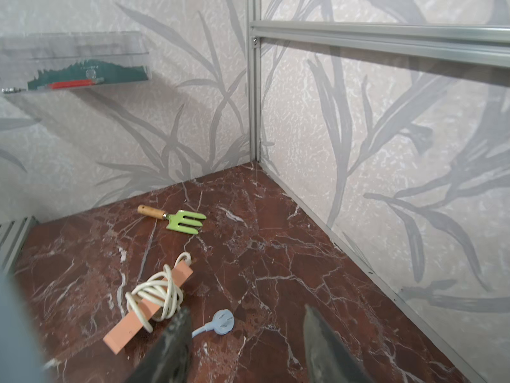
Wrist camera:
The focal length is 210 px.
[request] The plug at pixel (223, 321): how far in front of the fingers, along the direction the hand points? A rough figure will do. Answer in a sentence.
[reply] The forward offset of the plug at pixel (223, 321) from the gripper's fingertips along the gripper's axis is 0.19 metres.
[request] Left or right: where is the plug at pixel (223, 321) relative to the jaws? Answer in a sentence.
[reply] With the gripper as reference, the plug at pixel (223, 321) sits to the left.
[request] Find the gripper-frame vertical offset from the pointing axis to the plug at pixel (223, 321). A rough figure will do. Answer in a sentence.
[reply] In gripper coordinates, the vertical correction needed to align with the plug at pixel (223, 321) is 0.28 metres down.
